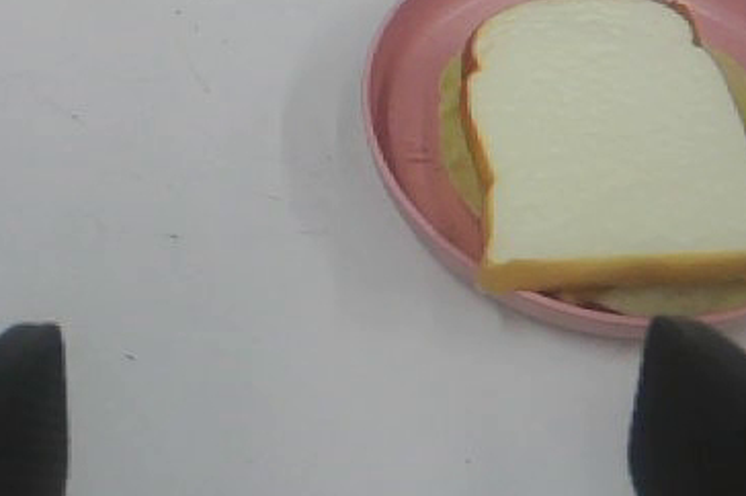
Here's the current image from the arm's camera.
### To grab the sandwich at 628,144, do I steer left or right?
right

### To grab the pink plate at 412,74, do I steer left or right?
right

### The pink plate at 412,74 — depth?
17.9 inches

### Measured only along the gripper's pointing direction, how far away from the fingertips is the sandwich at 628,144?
9.8 inches

